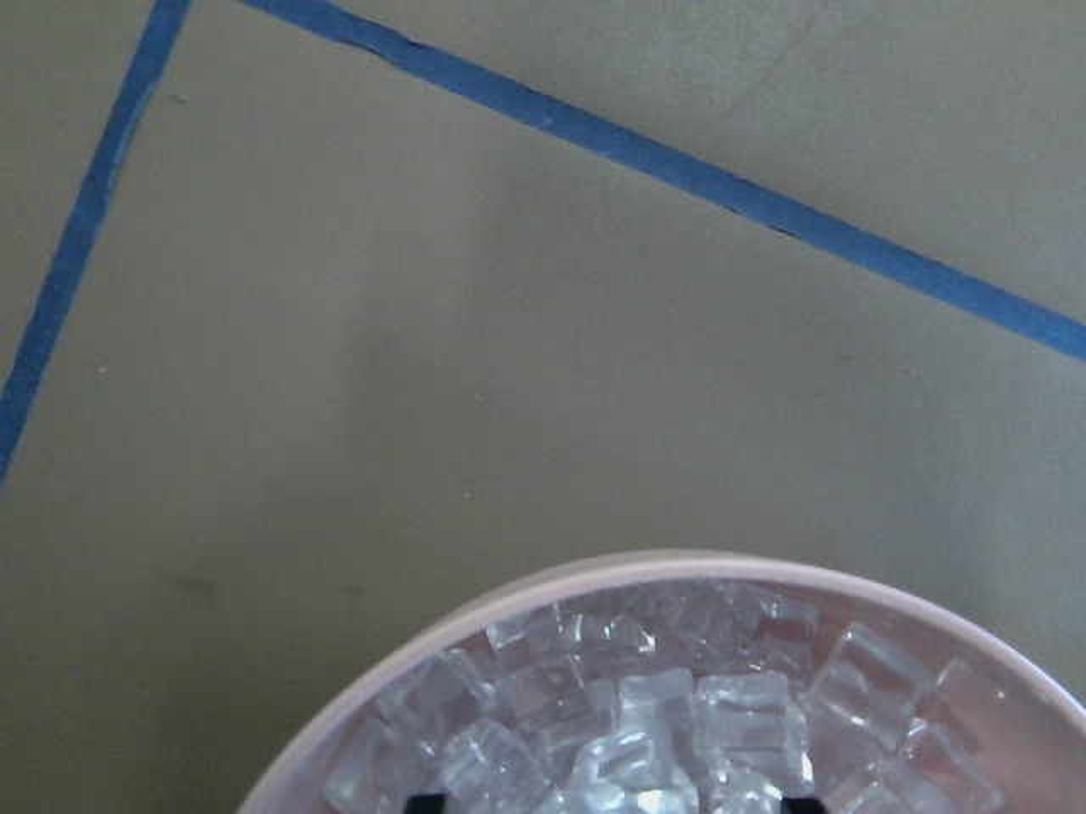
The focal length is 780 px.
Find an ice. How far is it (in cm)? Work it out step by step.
Position in the image: (752, 728)
Edge pixels: (696, 739), (806, 731)
Size in the image = √((806 - 696)² + (739 - 731)²) = 110 px
Real size ≈ 2.7 cm
Depth = focal length · real size / size in the image = 780 · 2.7 / 110 = 19.1 cm
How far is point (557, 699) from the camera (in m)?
0.194
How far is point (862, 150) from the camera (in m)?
0.234
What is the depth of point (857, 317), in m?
0.238
